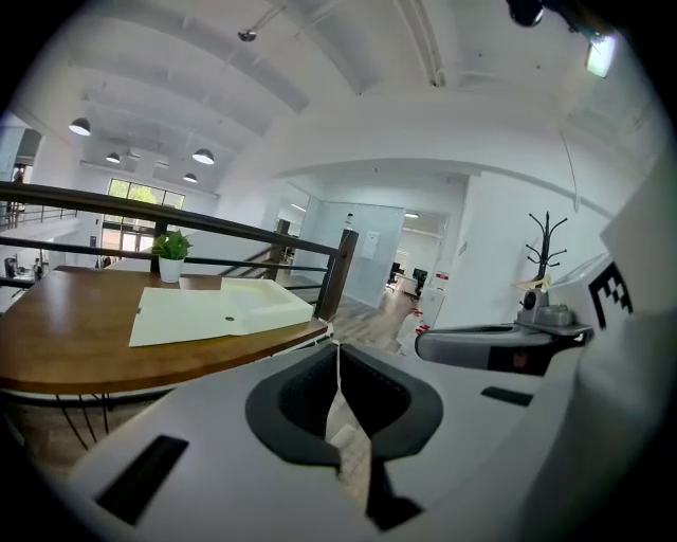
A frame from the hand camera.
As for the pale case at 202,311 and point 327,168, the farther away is point 327,168.
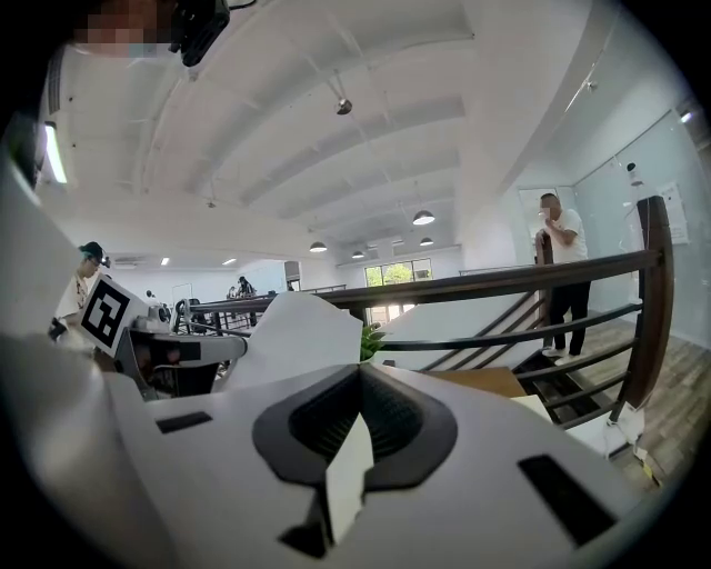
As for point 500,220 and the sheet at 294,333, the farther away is point 500,220.
